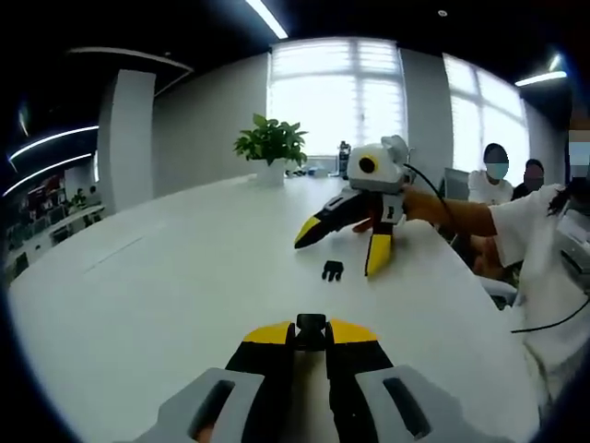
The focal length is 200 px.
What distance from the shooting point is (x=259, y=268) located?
0.706ft

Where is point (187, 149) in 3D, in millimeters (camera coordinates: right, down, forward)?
(-1754, -1246, 2394)

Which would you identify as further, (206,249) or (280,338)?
(206,249)

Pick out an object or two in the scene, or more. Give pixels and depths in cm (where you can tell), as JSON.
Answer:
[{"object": "white table", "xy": [166, 277], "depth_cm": 18.6}, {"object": "potted plant", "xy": [270, 142], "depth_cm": 85.2}, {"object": "bottle", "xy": [343, 158]}]

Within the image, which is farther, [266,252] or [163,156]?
[163,156]

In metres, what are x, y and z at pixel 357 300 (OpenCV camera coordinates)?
(0.048, 0.061, 0.161)

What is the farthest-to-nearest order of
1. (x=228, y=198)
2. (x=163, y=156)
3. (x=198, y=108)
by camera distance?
1. (x=163, y=156)
2. (x=198, y=108)
3. (x=228, y=198)

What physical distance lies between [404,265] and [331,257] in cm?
9.1

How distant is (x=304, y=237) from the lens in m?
0.253

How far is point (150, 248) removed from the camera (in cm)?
25.5

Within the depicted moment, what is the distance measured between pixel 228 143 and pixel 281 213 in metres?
2.364

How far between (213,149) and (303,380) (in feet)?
9.311

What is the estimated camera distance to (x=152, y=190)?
230.6cm

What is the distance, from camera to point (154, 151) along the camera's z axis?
253.1 cm

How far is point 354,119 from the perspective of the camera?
6.505 feet

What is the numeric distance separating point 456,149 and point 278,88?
2.385 metres

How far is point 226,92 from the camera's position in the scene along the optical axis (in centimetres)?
203.0

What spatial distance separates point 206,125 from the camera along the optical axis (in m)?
2.225
